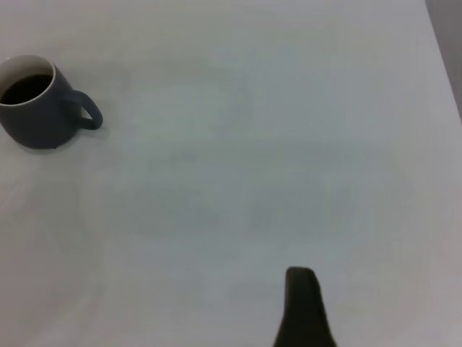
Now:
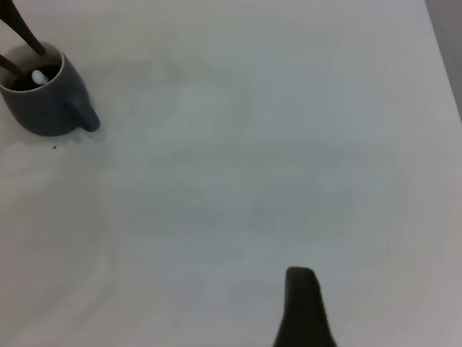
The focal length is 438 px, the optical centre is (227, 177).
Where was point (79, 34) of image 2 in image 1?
[69, 44]
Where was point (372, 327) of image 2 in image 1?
[373, 325]
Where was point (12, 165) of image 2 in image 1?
[8, 177]
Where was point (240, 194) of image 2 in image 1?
[237, 198]
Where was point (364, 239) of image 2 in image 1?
[361, 237]
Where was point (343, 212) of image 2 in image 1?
[340, 212]
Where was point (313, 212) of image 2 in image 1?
[310, 212]
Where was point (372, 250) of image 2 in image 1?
[370, 248]
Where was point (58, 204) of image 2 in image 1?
[55, 215]
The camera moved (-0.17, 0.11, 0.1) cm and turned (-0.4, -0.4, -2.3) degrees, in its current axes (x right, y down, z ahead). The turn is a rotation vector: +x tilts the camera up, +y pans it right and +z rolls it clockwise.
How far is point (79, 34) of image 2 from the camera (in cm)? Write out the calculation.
Match in image 1: (69, 44)
Lens distortion: small
Without the rotation = (69, 44) rotated by (0.4, 0.4, 2.3) degrees = (78, 35)
Disparity in x = 78 - 79 = -1 px, too small to triangulate
Estimated depth ≈ 65.3 cm
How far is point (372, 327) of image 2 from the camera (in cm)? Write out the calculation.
Match in image 1: (373, 325)
Lens distortion: small
Without the rotation = (373, 325) rotated by (0.4, 0.4, 2.3) degrees = (370, 328)
Disparity in x = 370 - 372 = -2 px, too small to triangulate
Estimated depth ≈ 45.3 cm
